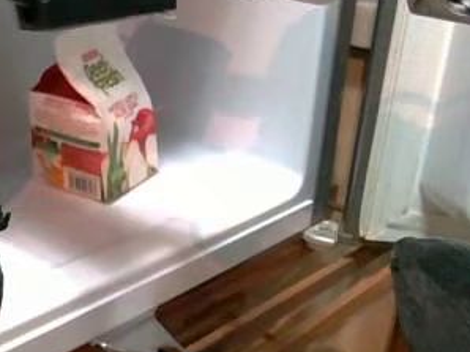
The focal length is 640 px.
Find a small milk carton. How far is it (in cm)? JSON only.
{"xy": [92, 109], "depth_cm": 40.8}
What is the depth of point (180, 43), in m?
0.508
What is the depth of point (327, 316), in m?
0.412
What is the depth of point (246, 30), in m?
0.464
